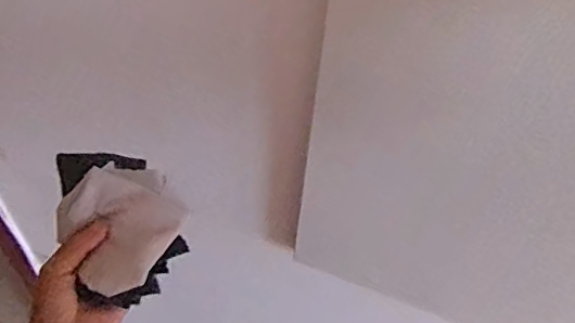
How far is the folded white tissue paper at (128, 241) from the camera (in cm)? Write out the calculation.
Edges: (159, 171), (81, 283)
Physical size ≈ 11.0 cm
Size in the image = √((159 − 81)² + (283 − 171)²) = 136 px
Focal length ≈ 610 px
Depth = focal length × physical size / size in the image = 610 × 11.0 / 136 = 49.3 cm
